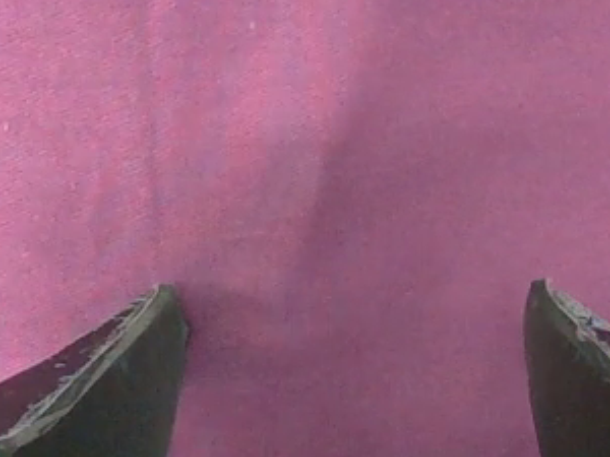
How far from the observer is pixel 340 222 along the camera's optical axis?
151 millimetres

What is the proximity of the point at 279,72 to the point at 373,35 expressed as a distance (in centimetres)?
1.6

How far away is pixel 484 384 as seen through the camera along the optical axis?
166 millimetres

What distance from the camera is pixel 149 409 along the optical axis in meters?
0.129

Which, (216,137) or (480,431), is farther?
(480,431)

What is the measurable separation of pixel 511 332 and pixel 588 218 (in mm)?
26

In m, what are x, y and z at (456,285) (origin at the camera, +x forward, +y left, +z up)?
(0.158, -0.028, -0.010)

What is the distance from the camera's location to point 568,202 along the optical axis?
157mm

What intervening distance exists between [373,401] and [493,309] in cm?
2.8

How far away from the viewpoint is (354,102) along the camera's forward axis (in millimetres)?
145

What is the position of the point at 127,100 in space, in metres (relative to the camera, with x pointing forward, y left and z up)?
(0.140, 0.028, 0.020)

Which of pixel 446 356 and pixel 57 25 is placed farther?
pixel 446 356

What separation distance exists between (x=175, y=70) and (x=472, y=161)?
5.3 cm

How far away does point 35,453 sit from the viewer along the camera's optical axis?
3.37 inches

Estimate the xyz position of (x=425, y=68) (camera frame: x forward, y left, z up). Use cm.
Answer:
(14.5, -2.0, 2.7)

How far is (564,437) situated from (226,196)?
6.5cm

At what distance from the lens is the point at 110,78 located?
0.138m

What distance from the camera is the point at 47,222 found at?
0.143 metres

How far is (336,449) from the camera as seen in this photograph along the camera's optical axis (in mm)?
165
